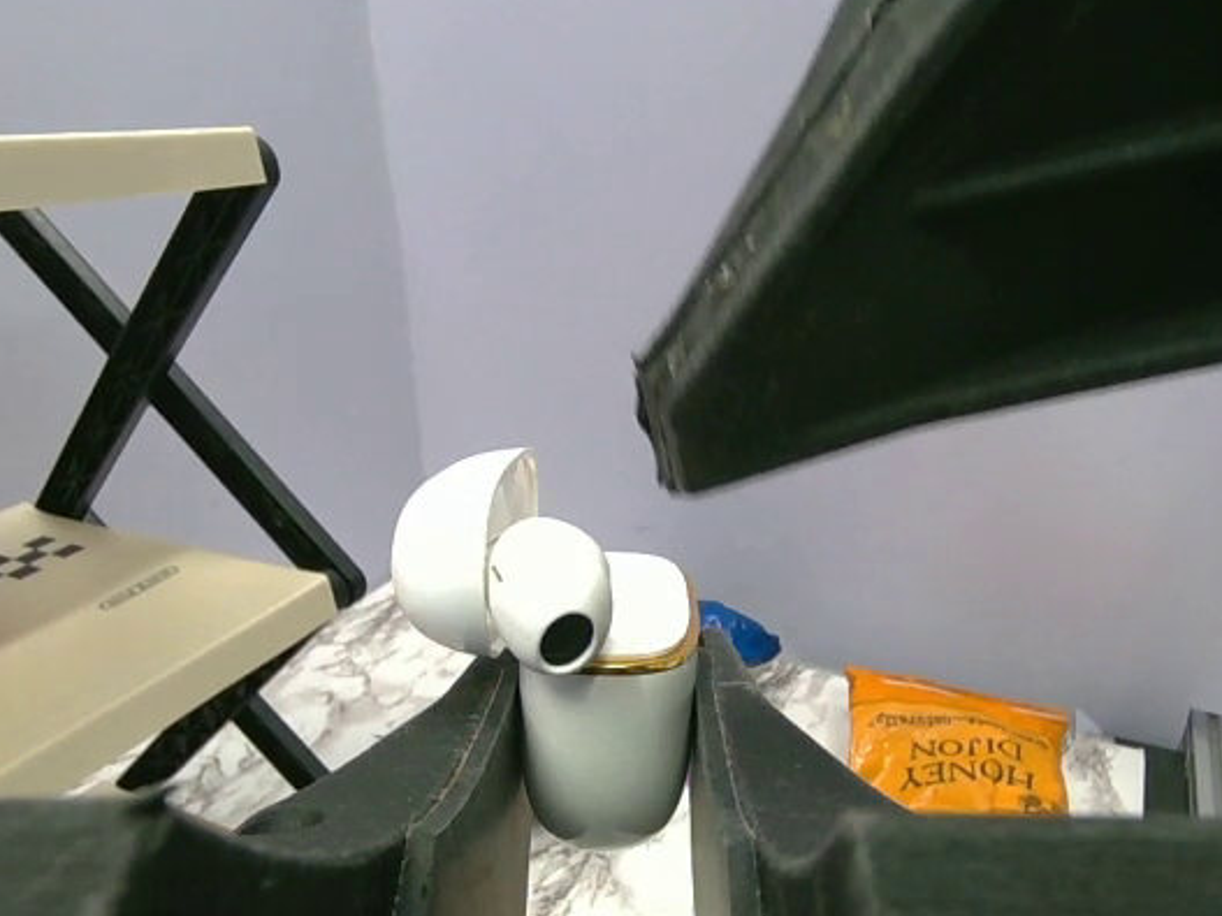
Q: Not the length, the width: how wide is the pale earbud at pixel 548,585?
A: 1.4 cm
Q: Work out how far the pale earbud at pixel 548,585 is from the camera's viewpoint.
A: 9.9 cm
